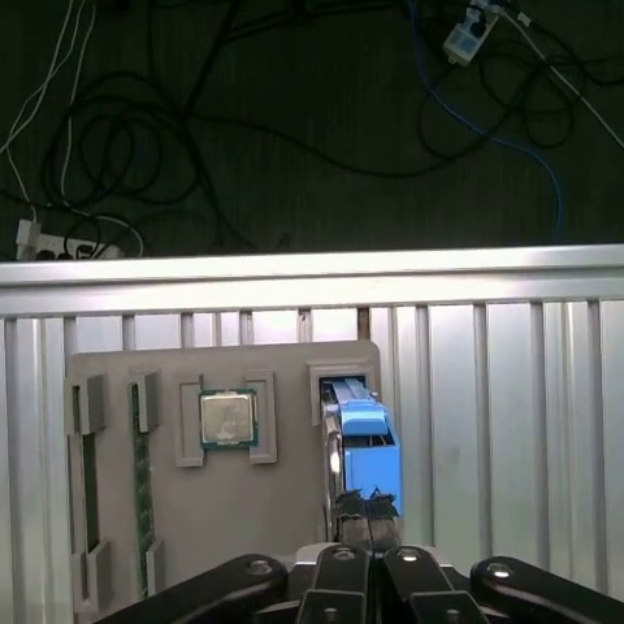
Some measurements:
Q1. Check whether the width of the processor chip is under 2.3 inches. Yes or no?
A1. Yes.

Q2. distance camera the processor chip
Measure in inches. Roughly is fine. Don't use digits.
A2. Thirteen inches.

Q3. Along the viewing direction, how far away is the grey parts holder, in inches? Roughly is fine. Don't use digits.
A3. Thirteen inches.

